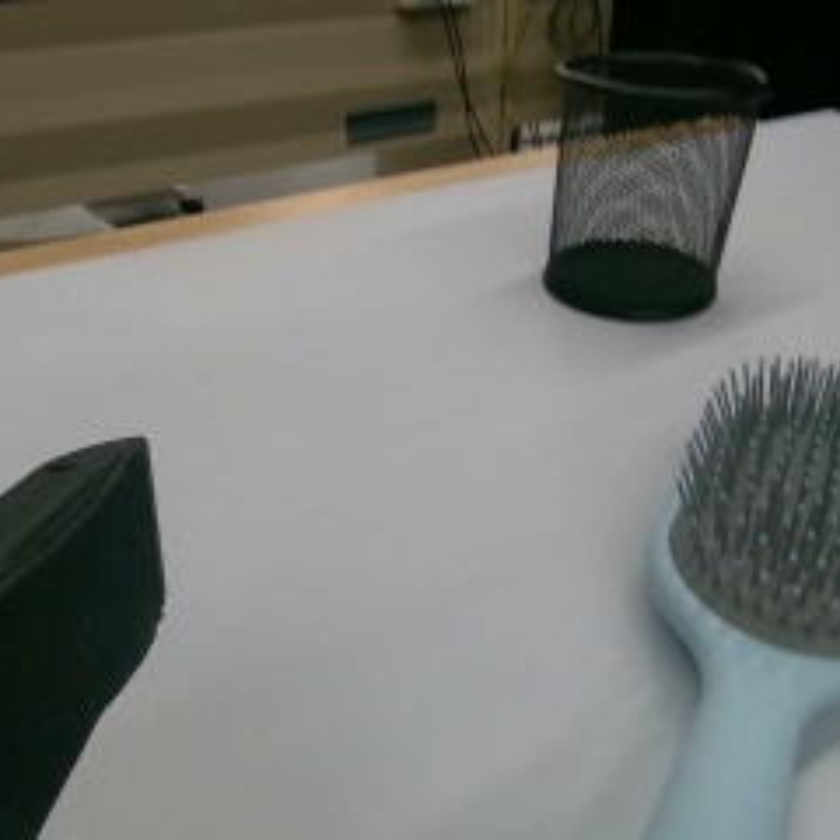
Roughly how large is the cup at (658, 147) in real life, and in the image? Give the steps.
Real size ≈ 12.5 cm
Opposite edges: (647, 321), (665, 52)
Apparent size = √((665 − 647)² + (321 − 52)²) = 270 px
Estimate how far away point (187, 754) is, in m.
0.17
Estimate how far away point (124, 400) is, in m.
0.29
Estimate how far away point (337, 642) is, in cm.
19.7
